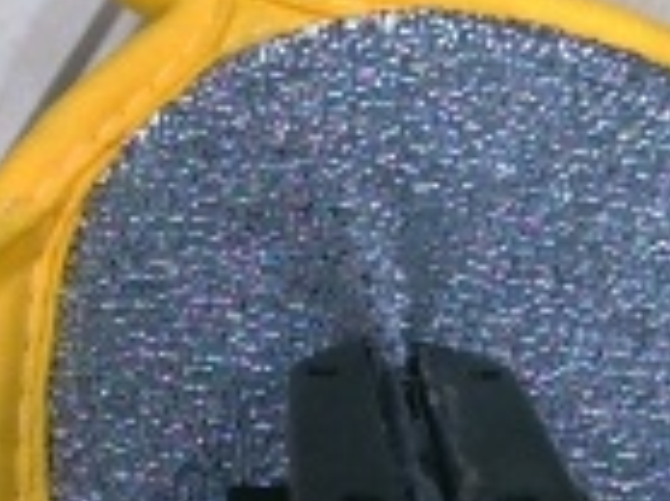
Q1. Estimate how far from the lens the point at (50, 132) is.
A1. 15.0 cm.

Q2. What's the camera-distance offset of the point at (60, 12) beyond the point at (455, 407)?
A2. 6.9 cm.

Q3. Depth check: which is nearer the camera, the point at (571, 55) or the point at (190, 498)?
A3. The point at (190, 498).

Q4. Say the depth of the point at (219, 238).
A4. 14.2 cm.

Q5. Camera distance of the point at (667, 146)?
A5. 14.7 cm.

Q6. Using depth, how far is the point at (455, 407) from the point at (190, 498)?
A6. 4.3 cm.

